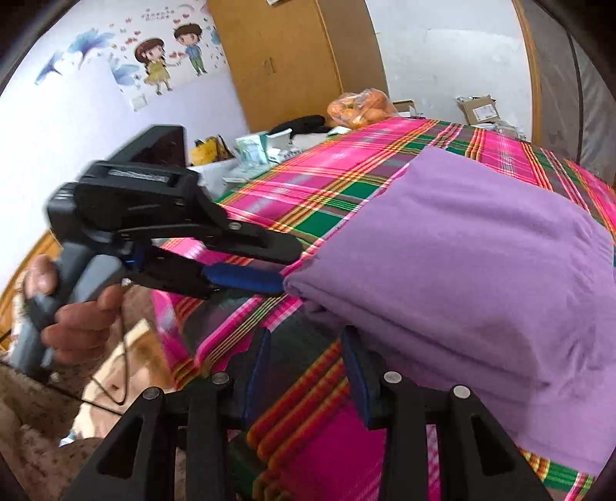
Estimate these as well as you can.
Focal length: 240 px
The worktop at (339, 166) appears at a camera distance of 13.1in.
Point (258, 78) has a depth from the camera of 41.4in.
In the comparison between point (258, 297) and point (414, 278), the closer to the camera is point (414, 278).
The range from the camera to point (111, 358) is 19.3in.
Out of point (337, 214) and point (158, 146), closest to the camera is point (158, 146).
